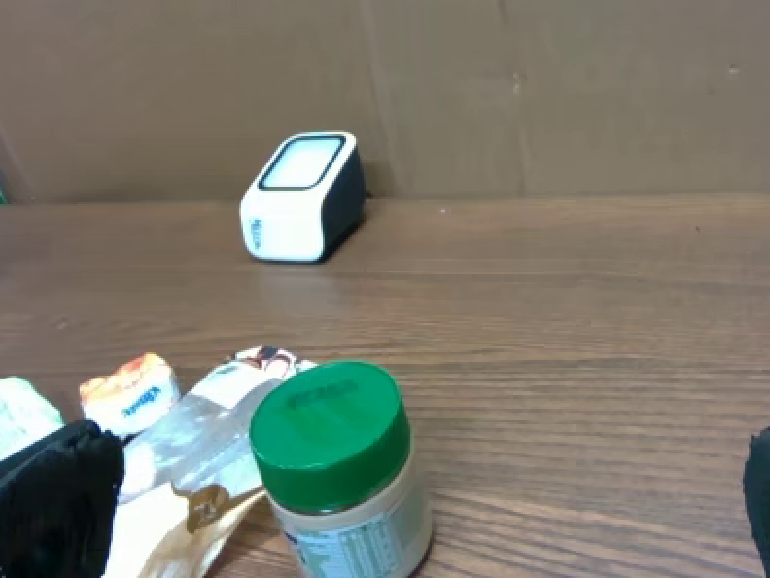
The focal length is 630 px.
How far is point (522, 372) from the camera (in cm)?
39.9
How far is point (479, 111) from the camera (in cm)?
63.2
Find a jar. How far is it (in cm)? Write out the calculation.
Pixel: (331, 434)
Edge pixels: (268, 495), (413, 458)
Apparent size = √((413 − 268)² + (495 − 458)²) = 150 px
Physical size ≈ 6.0 cm
Depth = focal length × physical size ÷ apparent size = 630 × 6.0 ÷ 150 = 25.2 cm
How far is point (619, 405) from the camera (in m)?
0.359
